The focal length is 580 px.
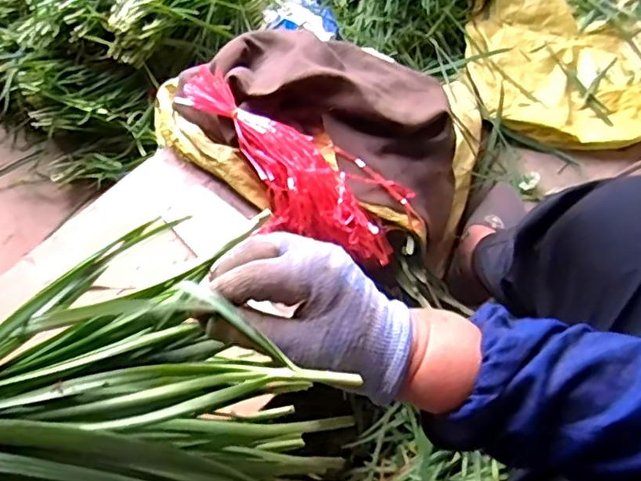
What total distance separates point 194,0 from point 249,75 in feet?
1.29

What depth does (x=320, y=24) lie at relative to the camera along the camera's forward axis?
112.0 cm

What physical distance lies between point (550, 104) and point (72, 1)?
0.87 m

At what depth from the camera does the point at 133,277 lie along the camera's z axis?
27.77 inches

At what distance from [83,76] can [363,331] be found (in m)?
0.87

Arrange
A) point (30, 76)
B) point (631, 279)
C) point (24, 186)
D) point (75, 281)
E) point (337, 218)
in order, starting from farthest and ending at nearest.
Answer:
point (24, 186) → point (30, 76) → point (337, 218) → point (631, 279) → point (75, 281)

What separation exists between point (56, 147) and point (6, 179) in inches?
4.52

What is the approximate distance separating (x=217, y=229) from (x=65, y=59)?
0.54 m

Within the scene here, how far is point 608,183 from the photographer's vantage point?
513 mm

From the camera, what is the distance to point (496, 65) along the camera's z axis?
1.10m

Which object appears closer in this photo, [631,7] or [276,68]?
[276,68]

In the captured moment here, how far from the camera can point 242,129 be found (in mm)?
702

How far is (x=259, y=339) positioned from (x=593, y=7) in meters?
1.15

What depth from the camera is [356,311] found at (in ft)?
1.11

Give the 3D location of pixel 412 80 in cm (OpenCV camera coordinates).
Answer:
(12.4, -21.8, 78.5)

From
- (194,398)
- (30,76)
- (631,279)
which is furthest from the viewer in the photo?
(30,76)

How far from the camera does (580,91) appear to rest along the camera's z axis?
3.538 feet

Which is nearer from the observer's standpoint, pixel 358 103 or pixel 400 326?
pixel 400 326

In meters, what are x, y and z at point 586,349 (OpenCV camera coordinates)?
(0.155, 0.063, 0.353)

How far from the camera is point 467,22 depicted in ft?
3.72

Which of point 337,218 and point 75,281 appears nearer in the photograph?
point 75,281

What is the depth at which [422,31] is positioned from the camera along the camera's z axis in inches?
44.28

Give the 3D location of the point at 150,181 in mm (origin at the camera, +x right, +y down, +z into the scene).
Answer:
(-226, -78, 756)
